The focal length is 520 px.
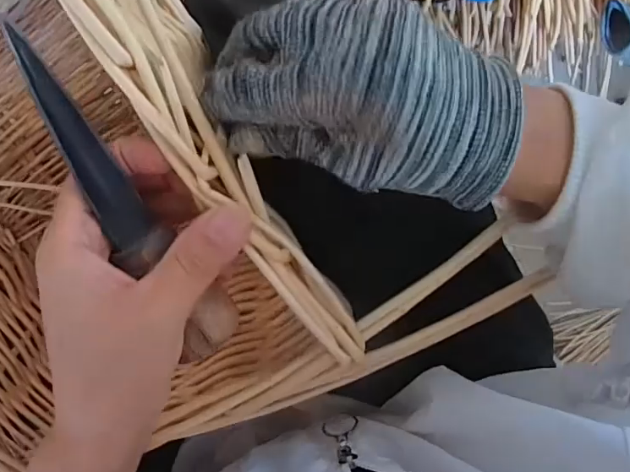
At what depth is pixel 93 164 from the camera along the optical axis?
18.8cm

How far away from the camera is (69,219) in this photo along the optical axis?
0.18m

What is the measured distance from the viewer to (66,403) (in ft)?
0.58

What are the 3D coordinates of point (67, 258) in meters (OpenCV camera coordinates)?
(-0.089, 0.009, 0.173)

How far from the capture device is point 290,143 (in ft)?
0.62

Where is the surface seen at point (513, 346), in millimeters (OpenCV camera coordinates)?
(133, 74, 322)

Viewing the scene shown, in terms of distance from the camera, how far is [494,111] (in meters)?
0.17

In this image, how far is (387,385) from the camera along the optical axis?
0.31 m

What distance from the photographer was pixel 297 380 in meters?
0.24

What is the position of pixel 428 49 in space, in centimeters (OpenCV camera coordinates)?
(3.9, -6.2, 16.4)

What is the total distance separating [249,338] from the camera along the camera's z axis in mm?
285

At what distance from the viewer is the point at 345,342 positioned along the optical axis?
23.0 cm
